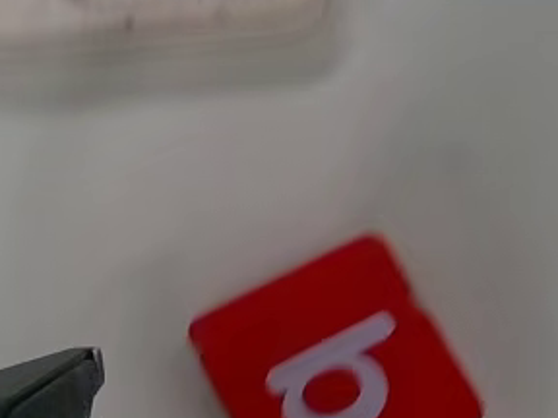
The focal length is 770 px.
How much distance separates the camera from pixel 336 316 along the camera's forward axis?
0.351ft

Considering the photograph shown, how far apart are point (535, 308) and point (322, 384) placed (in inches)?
1.49

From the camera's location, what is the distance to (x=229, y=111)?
0.441 feet

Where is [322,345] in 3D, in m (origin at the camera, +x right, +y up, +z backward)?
(0.006, -0.019, -0.105)

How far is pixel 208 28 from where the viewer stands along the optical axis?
0.131 meters

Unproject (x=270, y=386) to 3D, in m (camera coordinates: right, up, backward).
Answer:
(-0.001, -0.024, -0.103)

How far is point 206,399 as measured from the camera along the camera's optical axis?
0.367 feet

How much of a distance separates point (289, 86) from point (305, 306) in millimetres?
45

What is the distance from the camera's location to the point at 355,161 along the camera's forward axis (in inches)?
5.10

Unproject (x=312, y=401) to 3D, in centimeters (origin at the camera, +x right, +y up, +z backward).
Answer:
(0.5, -2.6, -10.2)

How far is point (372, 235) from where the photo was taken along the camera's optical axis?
11.3 centimetres

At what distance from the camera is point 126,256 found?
124 mm

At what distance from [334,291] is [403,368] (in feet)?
0.048

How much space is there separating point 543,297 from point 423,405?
0.098ft

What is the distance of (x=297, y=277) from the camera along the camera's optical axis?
0.361ft

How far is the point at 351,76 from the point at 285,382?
58mm

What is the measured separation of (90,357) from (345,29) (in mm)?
76

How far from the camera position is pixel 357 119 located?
0.133 metres
